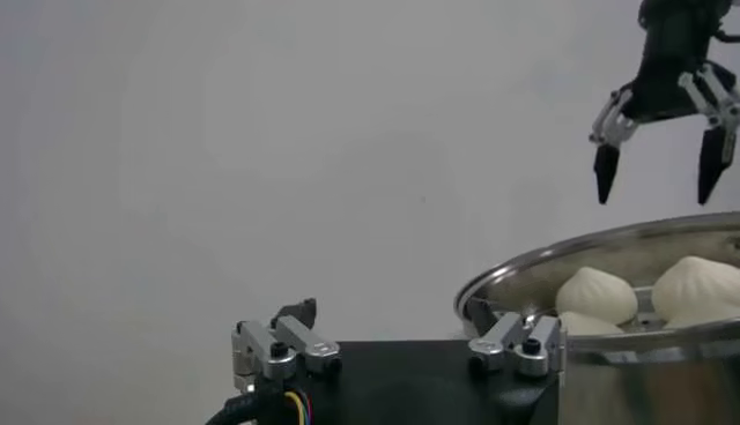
Give me the depth of the spot at pixel <712, 201>. I need it in centimeters. No need to be exact. Tell me briefly.
I'd say 67 cm.
Give me the depth of the spot at pixel <565, 194>. I need it in centimeters. No need to be exact. Tell me briefly.
I'd say 65 cm.
Give me the depth of the spot at pixel <38, 146>. I need it in centimeters. No need to be exact. Tell me briefly.
I'd say 58 cm.
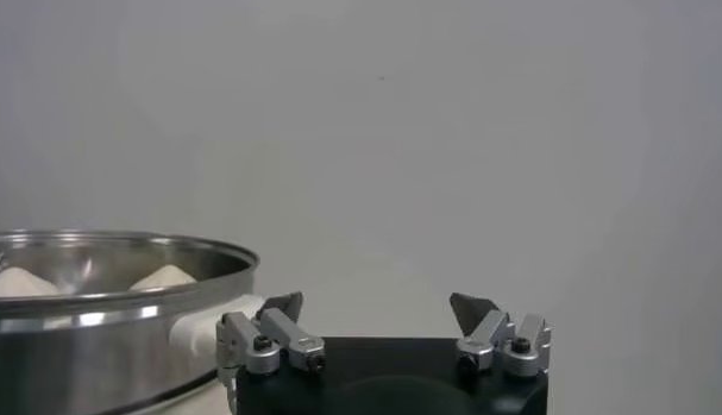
Give me the depth of the spot at pixel <509, 256>. I need it in centimeters. No need to be exact. Tell me briefly.
I'd say 51 cm.
Give me the depth of the spot at pixel <714, 125>. I need it in centimeters. No need to be exact. Tell me briefly.
I'd say 44 cm.
Give me the depth of the spot at pixel <306, 354>. I need it in centimeters. No need to be exact. Tell me briefly.
I'd say 14 cm.
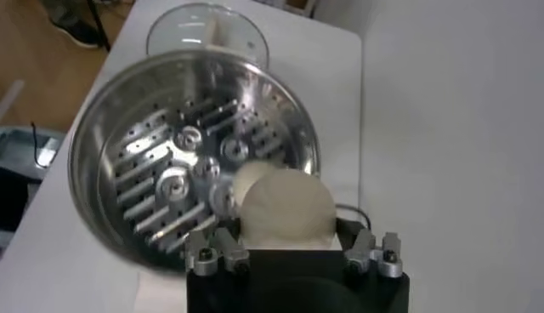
Give me the depth of the spot at pixel <336, 59>. I need it in centimeters. No need to be exact. Tell me briefly.
I'd say 74 cm.
Give me the depth of the spot at pixel <155, 80>. I need it in centimeters. No need to be exact. Tell me briefly.
I'd say 41 cm.
Give me the depth of the spot at pixel <195, 152>. I need it in centimeters. No need to be exact. Tell me briefly.
I'd say 41 cm.
